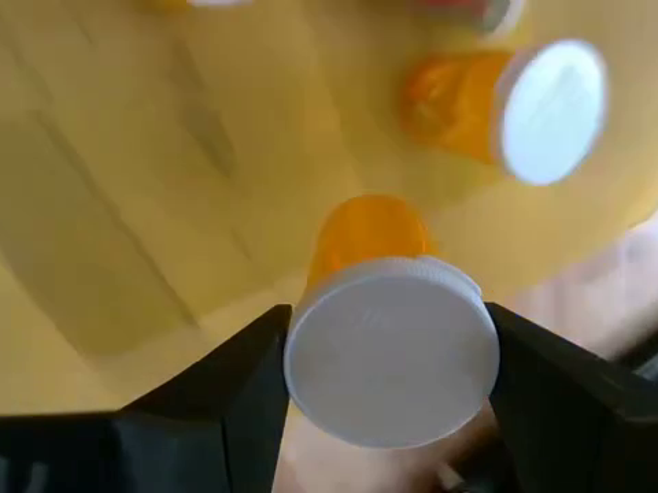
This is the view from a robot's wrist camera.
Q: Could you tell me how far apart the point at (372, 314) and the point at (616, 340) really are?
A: About 29 cm.
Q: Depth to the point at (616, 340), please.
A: That's 30 cm.
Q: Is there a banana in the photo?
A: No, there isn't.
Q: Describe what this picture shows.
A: A blurry close-up shows an orange bottle with a white cap between two black gripper fingers, above a yellowish wooden surface with another similar bottle nearby.
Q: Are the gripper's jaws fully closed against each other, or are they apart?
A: They are apart.
